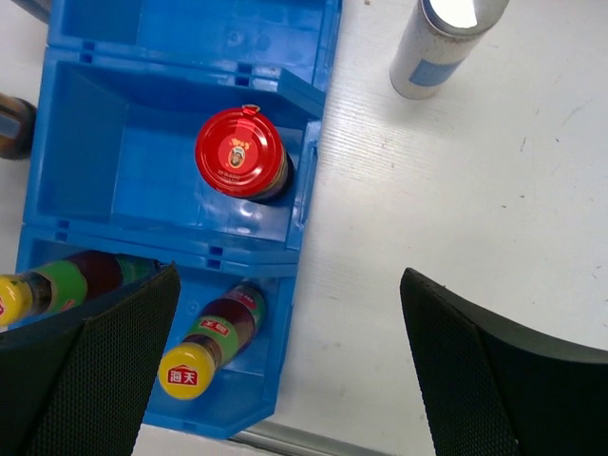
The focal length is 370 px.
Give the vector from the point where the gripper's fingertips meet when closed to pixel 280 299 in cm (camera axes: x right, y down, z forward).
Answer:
(-1.7, 4.8, 21.3)

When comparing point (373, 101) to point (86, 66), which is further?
point (373, 101)

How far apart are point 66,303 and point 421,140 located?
0.367 meters

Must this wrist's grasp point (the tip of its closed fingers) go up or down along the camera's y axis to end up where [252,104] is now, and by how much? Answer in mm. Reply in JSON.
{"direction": "up", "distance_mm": 135}

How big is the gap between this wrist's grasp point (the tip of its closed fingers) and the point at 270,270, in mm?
182

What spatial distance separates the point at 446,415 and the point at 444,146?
354mm

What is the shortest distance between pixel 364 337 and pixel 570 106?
1.096 feet

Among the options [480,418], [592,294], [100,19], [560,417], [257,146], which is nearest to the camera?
[560,417]

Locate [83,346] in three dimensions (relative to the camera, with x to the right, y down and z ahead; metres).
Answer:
(-0.051, 0.026, 0.086)

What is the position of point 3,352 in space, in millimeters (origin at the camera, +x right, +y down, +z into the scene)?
(-54, 21, 66)

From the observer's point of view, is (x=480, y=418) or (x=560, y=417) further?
(x=480, y=418)

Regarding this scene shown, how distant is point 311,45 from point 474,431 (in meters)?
0.411

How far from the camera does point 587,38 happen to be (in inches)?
15.41

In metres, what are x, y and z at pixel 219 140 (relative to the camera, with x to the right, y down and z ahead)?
(-0.063, -0.070, 0.277)

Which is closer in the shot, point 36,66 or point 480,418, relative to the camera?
point 480,418

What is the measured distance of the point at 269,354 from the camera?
367 millimetres

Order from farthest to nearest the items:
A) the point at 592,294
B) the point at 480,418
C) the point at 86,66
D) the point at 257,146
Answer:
the point at 592,294 > the point at 86,66 > the point at 257,146 > the point at 480,418

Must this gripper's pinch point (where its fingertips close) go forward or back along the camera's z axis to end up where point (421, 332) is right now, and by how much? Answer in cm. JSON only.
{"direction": "back", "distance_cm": 2.6}

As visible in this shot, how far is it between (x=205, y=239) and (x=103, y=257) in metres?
0.091

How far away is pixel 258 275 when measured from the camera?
31.6cm

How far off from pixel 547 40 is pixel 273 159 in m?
0.342

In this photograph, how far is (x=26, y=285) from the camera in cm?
24.3

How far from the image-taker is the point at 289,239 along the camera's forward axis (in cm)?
36.1

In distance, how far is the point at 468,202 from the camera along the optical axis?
40.3 cm

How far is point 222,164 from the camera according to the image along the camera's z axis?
0.909ft

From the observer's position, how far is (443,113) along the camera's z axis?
40.3cm

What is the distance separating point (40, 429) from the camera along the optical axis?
0.073 m
